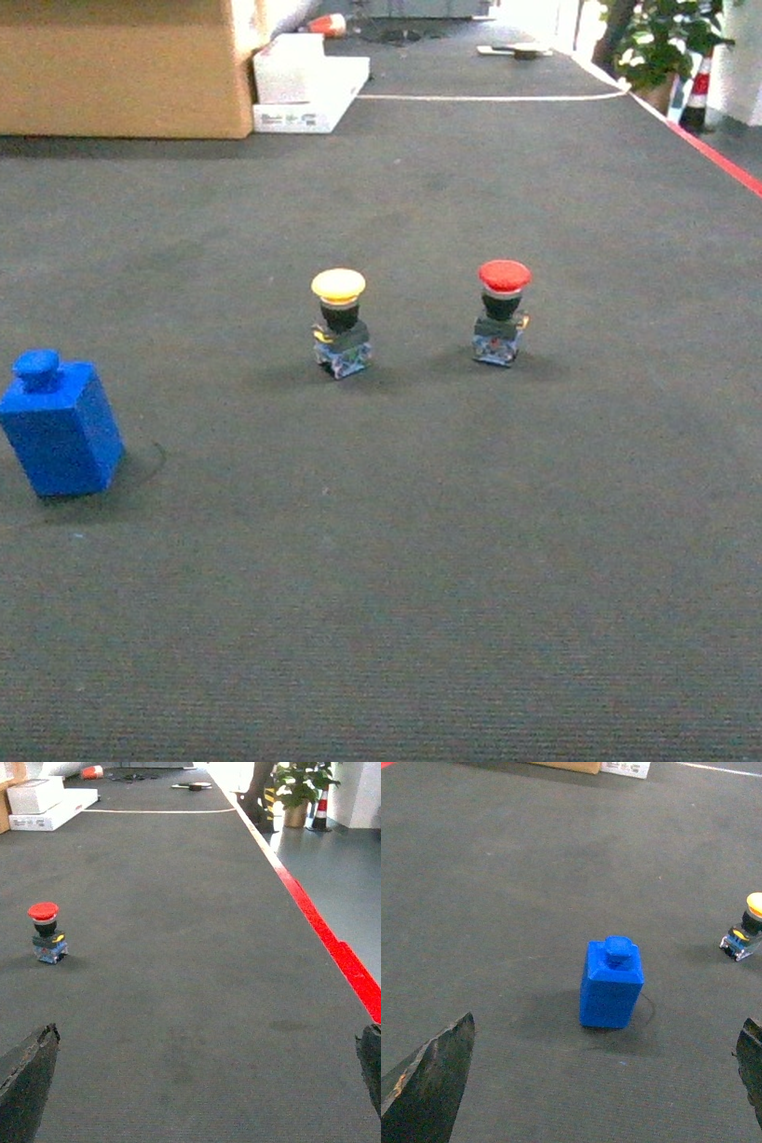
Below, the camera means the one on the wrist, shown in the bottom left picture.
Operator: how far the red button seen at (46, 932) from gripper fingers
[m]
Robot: approx 0.432 m
